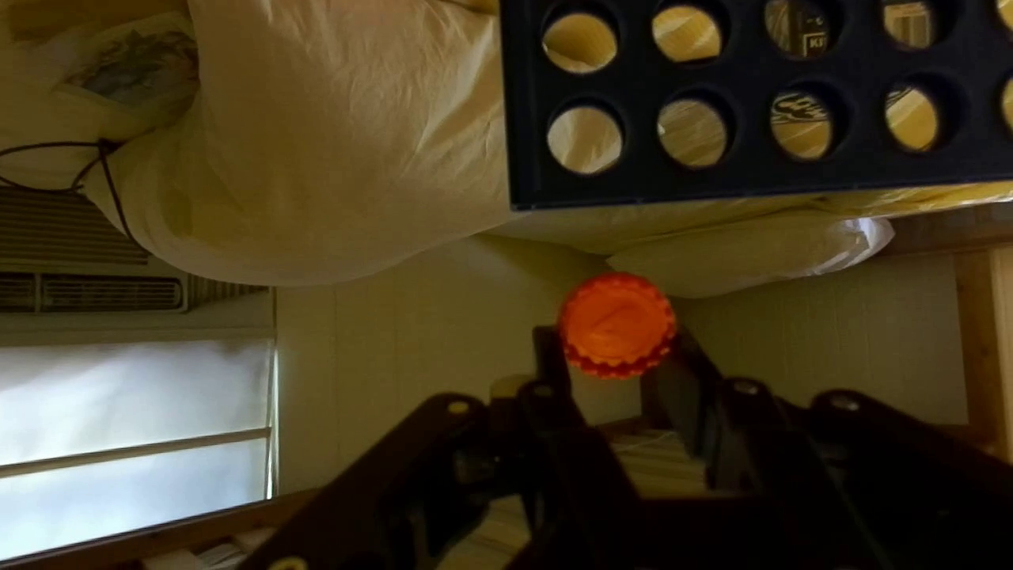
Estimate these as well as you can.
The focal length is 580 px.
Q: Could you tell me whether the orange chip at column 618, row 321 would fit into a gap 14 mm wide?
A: no
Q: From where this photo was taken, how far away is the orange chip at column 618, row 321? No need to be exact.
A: approximately 6 in
